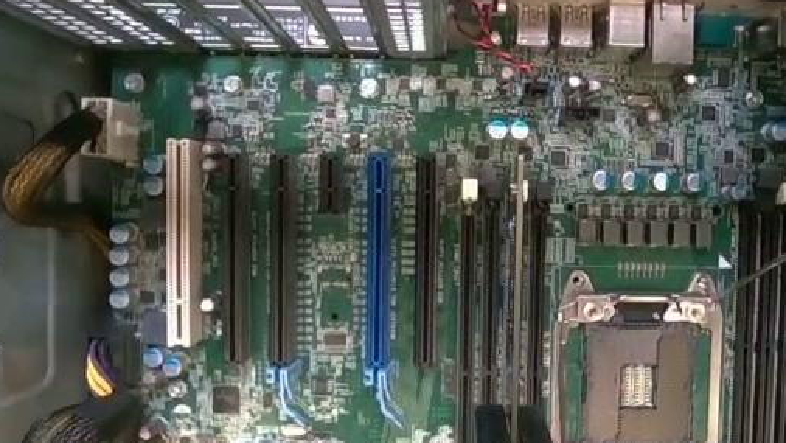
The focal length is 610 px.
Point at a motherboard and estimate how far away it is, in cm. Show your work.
Pixel: (365, 249)
Opposite edges: (112, 305), (744, 261)
Span in the image = sqrt((744 - 112)^2 + (305 - 261)^2) = 634 px
True span: about 27.5 cm
Depth = focal length * true span / span in the image = 610 * 27.5 / 634 = 26.5 cm
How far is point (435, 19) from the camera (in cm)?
21.2
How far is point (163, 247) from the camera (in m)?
0.263
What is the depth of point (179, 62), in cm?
26.1
